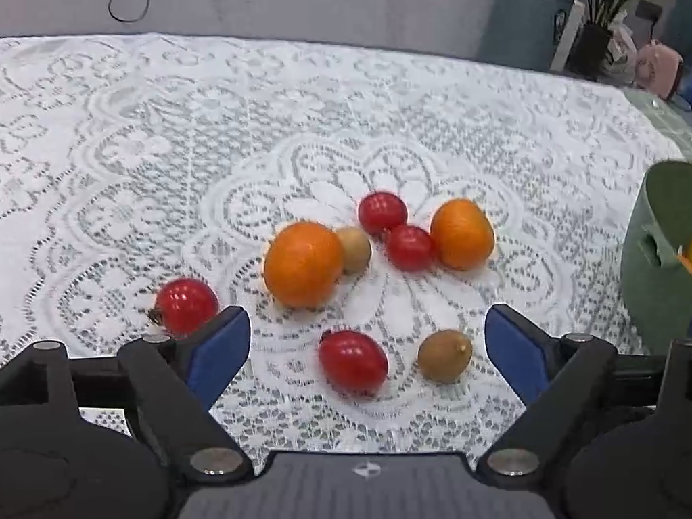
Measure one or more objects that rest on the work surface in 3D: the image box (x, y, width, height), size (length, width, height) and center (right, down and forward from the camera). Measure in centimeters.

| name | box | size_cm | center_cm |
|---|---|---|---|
| red cherry tomato | [318, 330, 70, 63] | [3.4, 2.3, 2.5] | [0.2, 5.3, 24.2] |
| small brown fruit | [417, 330, 56, 54] | [2.7, 2.0, 2.4] | [4.9, 5.3, 25.3] |
| orange fruit | [263, 221, 80, 87] | [3.5, 3.4, 4.1] | [-2.3, 1.1, 26.5] |
| red cherry tomato | [384, 225, 52, 46] | [3.0, 1.9, 2.3] | [3.8, -0.4, 30.6] |

